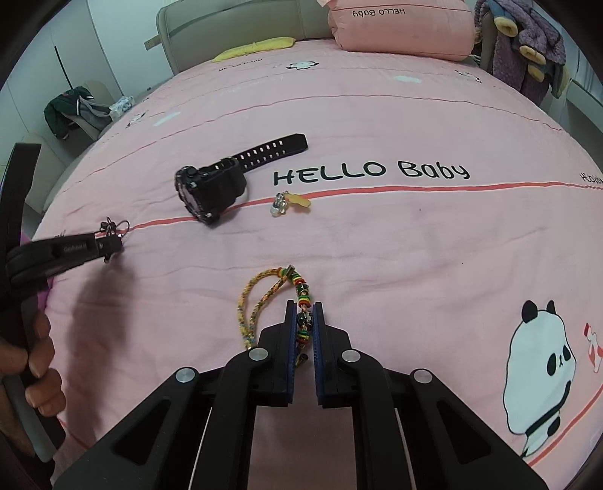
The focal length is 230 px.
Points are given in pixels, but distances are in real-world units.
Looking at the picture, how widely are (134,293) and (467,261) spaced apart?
26.1cm

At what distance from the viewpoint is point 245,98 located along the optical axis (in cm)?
37.1

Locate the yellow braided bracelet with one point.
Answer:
(256, 294)

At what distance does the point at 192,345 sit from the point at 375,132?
276mm

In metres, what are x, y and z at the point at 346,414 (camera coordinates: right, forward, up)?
(0.022, 0.097, -0.080)

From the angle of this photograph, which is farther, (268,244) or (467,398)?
(268,244)

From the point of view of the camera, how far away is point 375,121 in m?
0.25

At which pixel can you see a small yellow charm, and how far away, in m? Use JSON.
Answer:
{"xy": [288, 202], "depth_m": 0.183}

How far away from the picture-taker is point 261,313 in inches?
5.29

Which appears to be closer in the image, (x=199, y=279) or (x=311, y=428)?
(x=311, y=428)

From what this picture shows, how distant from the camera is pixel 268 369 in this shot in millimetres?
74

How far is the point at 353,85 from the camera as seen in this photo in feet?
1.12

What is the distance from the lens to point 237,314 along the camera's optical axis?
0.445 feet

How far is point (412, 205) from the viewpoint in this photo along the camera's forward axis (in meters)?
0.17

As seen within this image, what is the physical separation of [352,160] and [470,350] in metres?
0.19

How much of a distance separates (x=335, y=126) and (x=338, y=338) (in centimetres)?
25.0

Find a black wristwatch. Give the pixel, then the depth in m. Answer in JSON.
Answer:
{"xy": [211, 188], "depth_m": 0.165}

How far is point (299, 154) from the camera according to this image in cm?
22.2

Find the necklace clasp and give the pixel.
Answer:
(113, 225)

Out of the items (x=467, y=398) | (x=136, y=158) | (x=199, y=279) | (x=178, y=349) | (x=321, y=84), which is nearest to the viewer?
(x=467, y=398)

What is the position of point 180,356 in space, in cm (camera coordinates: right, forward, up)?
(-7.8, 12.2, -6.3)
